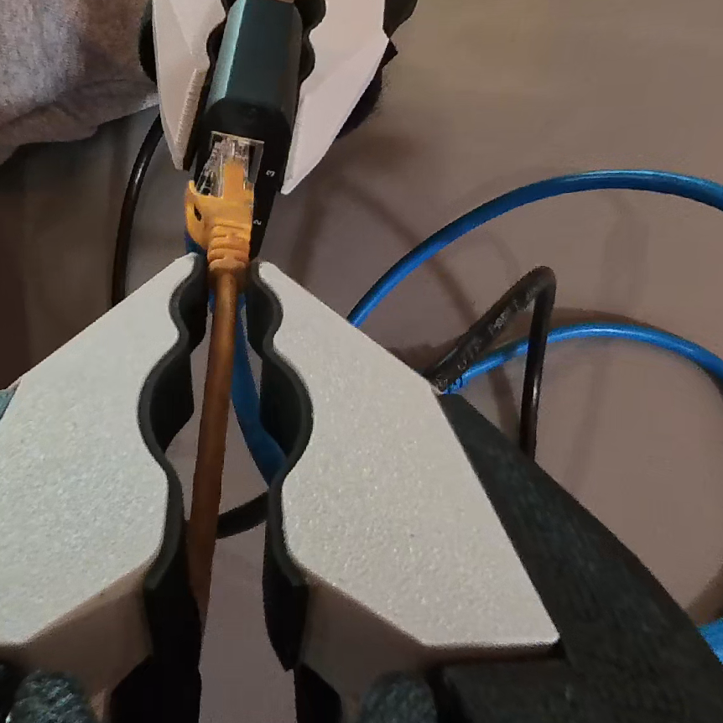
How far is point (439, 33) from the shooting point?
34.6 centimetres

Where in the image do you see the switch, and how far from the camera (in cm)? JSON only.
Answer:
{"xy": [252, 69], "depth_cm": 15.3}

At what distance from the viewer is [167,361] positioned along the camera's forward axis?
0.098 m

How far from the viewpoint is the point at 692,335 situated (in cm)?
29.7

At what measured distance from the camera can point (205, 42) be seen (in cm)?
17.8

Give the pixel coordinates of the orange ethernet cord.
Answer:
(213,391)

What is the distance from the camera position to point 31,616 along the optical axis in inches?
2.46

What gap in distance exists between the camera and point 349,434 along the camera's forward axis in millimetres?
91

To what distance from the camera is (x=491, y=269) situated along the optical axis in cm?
30.3
